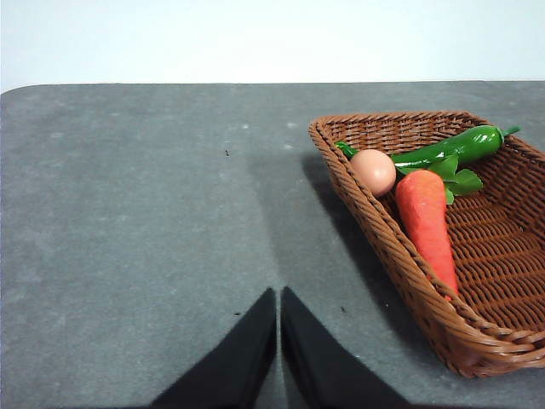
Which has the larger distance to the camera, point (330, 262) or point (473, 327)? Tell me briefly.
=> For point (330, 262) versus point (473, 327), the deeper object is point (330, 262).
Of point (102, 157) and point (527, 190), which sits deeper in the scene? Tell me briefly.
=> Ranking point (102, 157) and point (527, 190) by depth, the farther comes out as point (102, 157).
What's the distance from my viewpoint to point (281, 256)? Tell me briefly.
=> The distance from the camera to point (281, 256) is 31.9 centimetres.
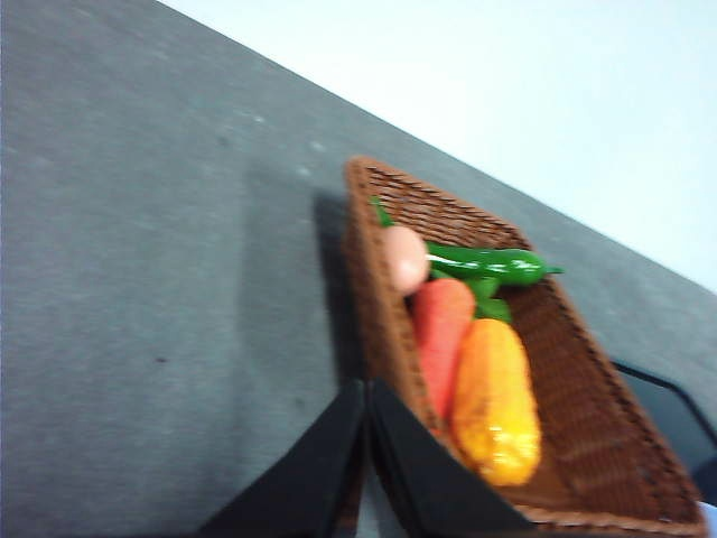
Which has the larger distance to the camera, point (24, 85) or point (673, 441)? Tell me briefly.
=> For point (24, 85) versus point (673, 441), the deeper object is point (673, 441).
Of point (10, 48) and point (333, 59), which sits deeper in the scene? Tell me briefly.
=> Ranking point (10, 48) and point (333, 59) by depth, the farther comes out as point (333, 59).
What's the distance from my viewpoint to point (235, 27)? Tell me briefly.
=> The distance from the camera to point (235, 27) is 64.3 centimetres.
